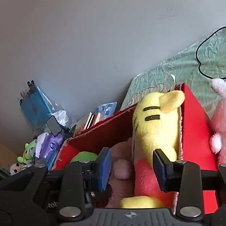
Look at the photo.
Need the farther of point (119, 172) and point (13, 92) from the camera.
Options: point (13, 92) | point (119, 172)

point (13, 92)

Need the farther of point (77, 16) and point (47, 67) from the camera.
Options: point (47, 67) | point (77, 16)

point (47, 67)

Need the farther of point (45, 156) and point (150, 32) from the camera.
Options: point (150, 32) | point (45, 156)

point (45, 156)

distance camera point (28, 35)
Options: 0.121 m | 0.786 m | 0.421 m | 0.226 m

0.786 m

Tell me how far it is between point (77, 16) and point (150, 32).
Options: 0.429 m | 0.266 m

0.266 m

